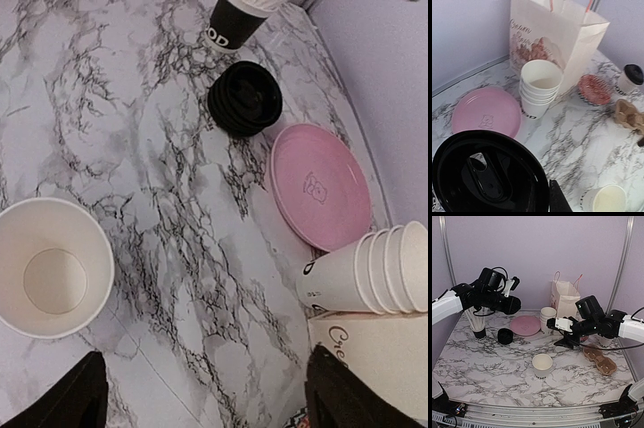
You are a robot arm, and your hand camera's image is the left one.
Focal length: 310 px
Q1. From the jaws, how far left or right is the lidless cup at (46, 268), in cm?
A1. 14.8 cm left

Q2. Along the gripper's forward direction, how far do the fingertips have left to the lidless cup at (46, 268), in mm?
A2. 151 mm

